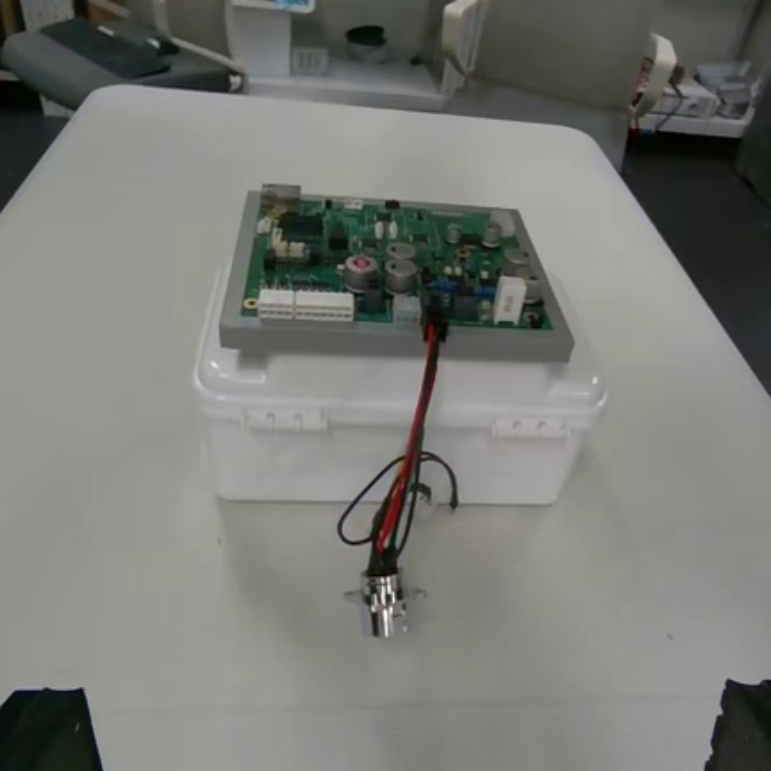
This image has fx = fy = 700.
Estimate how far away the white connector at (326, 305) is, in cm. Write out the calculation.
Physical span ≈ 3.1 cm
Opposite edges: (295, 305), (354, 305)
Apparent span = 354 - 295 = 59 px
Distance from the camera = focal length · physical span / apparent span = 700 · 3.1 / 59 = 36.8 cm
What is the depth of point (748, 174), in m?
2.807
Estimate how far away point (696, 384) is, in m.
0.638
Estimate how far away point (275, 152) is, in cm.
90.1
